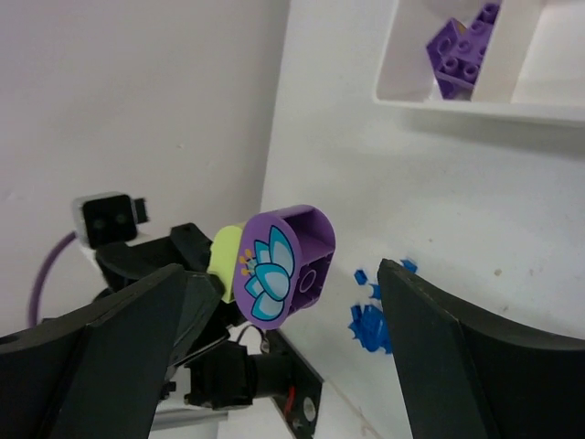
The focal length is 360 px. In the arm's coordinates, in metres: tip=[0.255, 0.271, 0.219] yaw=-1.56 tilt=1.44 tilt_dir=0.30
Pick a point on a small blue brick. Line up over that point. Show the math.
Small blue brick: at (360, 276)
Going straight down, the gripper lands at: (564, 298)
Error right in the picture ≈ -0.201 m
Error up in the picture ≈ 0.058 m
Picture right, in the arm's axes = (cos(yaw), sin(yaw)) = (cos(-1.56), sin(-1.56)) = (0.011, -1.000)
Picture up, in the arm's axes = (-sin(yaw), cos(yaw)) = (1.000, 0.011)
Move = error right × picture right + error up × picture up = -0.201 × (0.011, -1.000) + 0.058 × (1.000, 0.011) = (0.056, 0.202) m
Target = tip + move = (0.255, 0.271) + (0.056, 0.202) = (0.311, 0.473) m
Length of the move = √(0.056² + 0.202²) = 0.210 m
Lined up before the move (within 0.02 m)? 0.210 ≥ 0.02, so no
